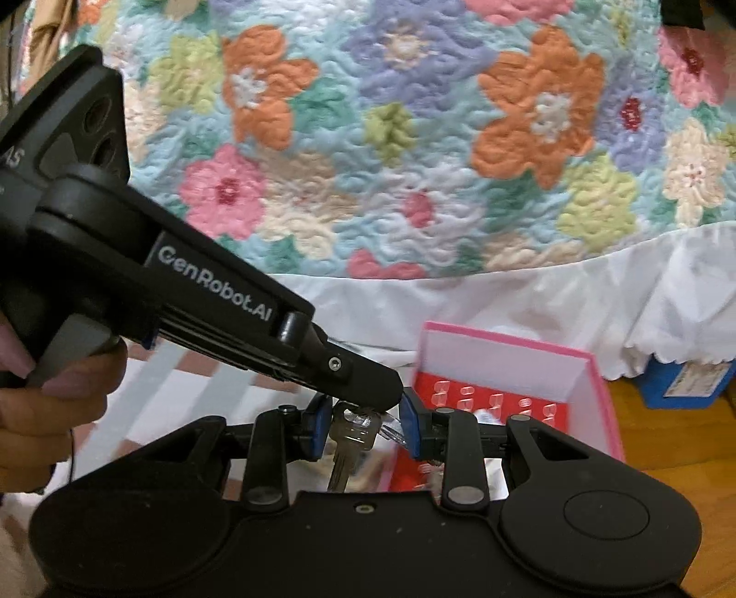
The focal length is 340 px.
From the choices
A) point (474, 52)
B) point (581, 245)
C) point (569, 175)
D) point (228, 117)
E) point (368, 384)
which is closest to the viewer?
point (368, 384)

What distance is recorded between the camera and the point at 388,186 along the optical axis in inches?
14.32

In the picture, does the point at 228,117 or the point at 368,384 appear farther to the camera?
the point at 228,117

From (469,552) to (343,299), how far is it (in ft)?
1.41

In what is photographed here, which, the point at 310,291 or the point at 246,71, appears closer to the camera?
the point at 246,71

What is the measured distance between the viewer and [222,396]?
0.42 m

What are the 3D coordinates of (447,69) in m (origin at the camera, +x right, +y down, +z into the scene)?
(0.077, -0.228, 0.247)

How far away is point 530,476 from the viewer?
6.1 centimetres

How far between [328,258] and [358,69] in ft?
0.81

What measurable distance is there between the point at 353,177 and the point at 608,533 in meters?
0.39

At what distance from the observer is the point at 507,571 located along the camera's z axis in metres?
0.04

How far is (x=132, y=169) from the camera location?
41.5cm

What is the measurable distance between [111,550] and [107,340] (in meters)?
0.08

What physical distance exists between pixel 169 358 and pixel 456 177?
0.48m

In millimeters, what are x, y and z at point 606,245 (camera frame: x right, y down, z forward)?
(303, -91, 342)

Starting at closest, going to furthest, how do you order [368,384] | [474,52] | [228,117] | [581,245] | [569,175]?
[368,384] → [474,52] → [569,175] → [581,245] → [228,117]

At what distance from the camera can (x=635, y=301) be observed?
1.213 ft

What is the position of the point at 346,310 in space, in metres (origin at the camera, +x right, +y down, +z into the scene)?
(-0.023, -0.011, 0.471)

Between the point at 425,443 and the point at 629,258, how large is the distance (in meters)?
0.43

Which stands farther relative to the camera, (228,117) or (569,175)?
(228,117)

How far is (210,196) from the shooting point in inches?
18.62

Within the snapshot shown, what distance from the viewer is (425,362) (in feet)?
1.29

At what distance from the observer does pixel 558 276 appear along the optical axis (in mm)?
374
